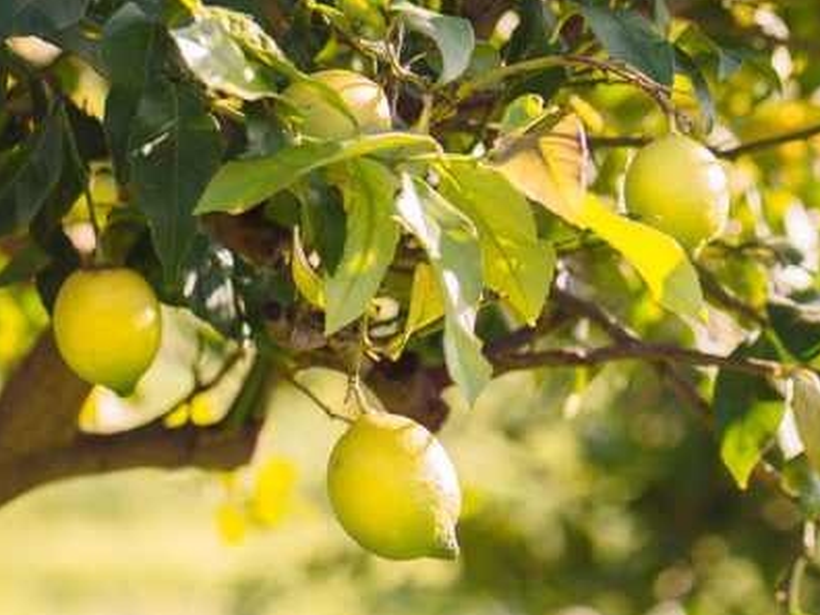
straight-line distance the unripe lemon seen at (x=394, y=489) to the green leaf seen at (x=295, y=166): 17.6 centimeters.
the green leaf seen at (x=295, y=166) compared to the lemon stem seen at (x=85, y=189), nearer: The green leaf.
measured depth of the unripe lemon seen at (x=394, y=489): 106.6 centimeters.
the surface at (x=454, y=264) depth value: 94.9 centimeters.
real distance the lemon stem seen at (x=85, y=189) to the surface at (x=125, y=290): 9.4 centimeters.
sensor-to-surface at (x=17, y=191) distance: 122.8 centimeters.
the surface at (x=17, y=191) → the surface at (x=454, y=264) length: 37.1 centimeters.
